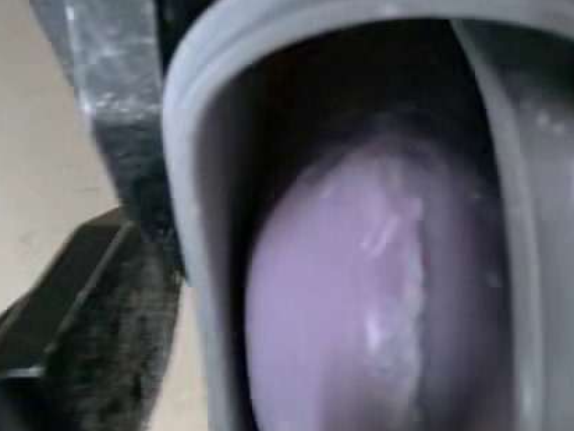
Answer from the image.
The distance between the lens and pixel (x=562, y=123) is 0.046 m.
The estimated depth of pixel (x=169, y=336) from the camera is 0.080 m.
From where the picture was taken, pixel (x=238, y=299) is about 0.056 m away.
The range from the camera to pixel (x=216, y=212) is 0.051 m.
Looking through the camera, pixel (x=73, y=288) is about 0.064 m away.
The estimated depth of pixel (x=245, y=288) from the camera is 0.056 m.
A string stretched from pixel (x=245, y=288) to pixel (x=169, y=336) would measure 0.029 m.
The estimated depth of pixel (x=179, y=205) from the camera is 0.049 m.
